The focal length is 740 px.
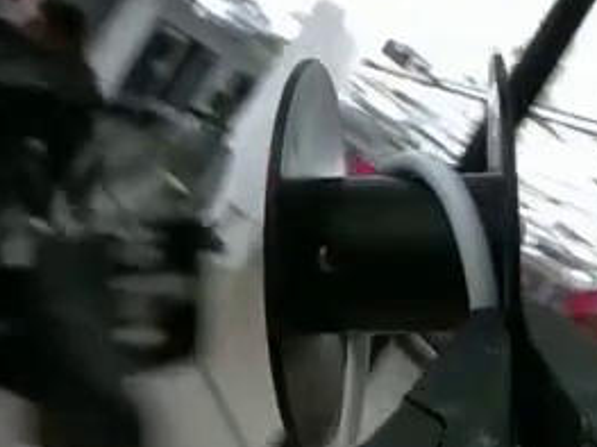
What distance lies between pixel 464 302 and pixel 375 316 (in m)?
0.01

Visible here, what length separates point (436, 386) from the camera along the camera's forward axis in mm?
75

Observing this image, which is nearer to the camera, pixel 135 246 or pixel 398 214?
pixel 398 214

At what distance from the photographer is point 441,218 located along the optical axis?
119 mm

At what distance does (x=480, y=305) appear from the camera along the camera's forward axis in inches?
4.18

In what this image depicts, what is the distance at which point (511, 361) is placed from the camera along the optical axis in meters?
0.08

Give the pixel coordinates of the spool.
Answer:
[500,280]

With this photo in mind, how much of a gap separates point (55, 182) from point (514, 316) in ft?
0.58

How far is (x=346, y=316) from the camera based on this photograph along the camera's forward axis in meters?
0.12

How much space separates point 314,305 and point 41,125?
0.14m

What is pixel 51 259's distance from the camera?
219mm

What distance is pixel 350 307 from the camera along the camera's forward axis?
125mm

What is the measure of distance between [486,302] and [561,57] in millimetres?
620

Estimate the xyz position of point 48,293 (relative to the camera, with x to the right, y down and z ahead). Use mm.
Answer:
(-64, 19, 210)

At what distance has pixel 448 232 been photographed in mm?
117

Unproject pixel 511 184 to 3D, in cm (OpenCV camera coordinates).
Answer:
(3.3, -0.6, 11.1)
